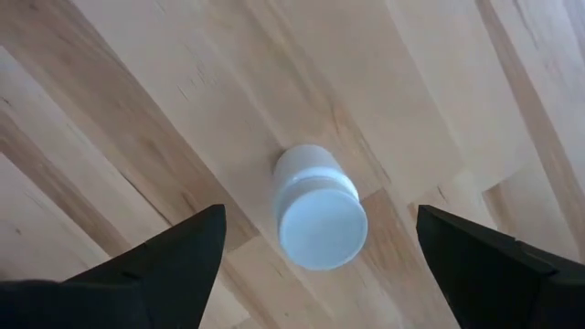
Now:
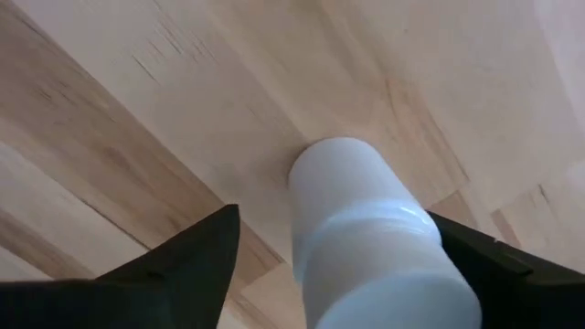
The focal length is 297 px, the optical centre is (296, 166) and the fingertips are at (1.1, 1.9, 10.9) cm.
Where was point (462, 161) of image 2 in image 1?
[384, 166]
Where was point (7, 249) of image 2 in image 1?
[73, 219]
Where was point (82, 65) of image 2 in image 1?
[145, 89]
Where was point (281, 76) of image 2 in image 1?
[268, 102]
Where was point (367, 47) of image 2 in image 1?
[319, 86]
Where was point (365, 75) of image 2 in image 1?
[318, 104]
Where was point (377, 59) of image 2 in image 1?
[325, 95]
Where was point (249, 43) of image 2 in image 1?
[248, 81]
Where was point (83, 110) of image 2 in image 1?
[139, 116]
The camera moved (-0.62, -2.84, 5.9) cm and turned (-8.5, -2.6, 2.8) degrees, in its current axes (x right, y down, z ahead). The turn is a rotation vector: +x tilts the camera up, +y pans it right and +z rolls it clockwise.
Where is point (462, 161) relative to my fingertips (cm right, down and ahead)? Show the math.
Same point in image 1: (384, 166)
Lens distortion: small
With the camera's turn undone = (384, 166) rotated by (8.5, 2.6, -2.8) degrees = (399, 117)
Parallax in x = 399 - 462 = -63 px
Pixels from centre = 399 - 296 = 103 px
Depth = (focal length * move right - pixels from centre * move ahead) / parallax = (297 * (-0.62) - 103 * 5.9) / (-63) = (-184.14 - 607.7) / (-63) = -791.84 / (-63) = 12.6 cm
Right of the camera = (x - centre x) * depth / focal length = (462 - 296) * 12.6 / 297 = 7.0 cm
Down from the camera = (y - centre y) * depth / focal length = (161 - 166) * 12.6 / 297 = -0.2 cm
From the fingertips = (right, down, depth) - fingertips = (7.0, -0.2, 12.6) - (1.1, 1.9, 10.9) = (5.9, -2.1, 1.7) cm
Between the fingers? no
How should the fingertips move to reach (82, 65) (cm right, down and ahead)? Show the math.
Same point in image 1: (145, 89)
Lens distortion: small
With the camera's turn undone = (145, 89) rotated by (8.5, 2.6, -2.8) degrees = (150, 50)
Parallax in x = 150 - 82 = 68 px
Pixels from centre = 150 - 296 = -146 px
Depth = (focal length * move right - pixels from centre * move ahead) / parallax = (297 * (-0.62) - (-146) * 5.9) / 68 = (-184.14 - (-861.4)) / 68 = 677.26 / 68 = 10.0 cm
Right of the camera = (x - centre x) * depth / focal length = (82 - 296) * 10.0 / 297 = -7.2 cm
Down from the camera = (y - centre y) * depth / focal length = (65 - 166) * 10.0 / 297 = -3.4 cm
From the fingertips = (right, down, depth) - fingertips = (-7.2, -3.4, 10.0) - (1.1, 1.9, 10.9) = (-8.3, -5.3, -0.9) cm
Between the fingers? no
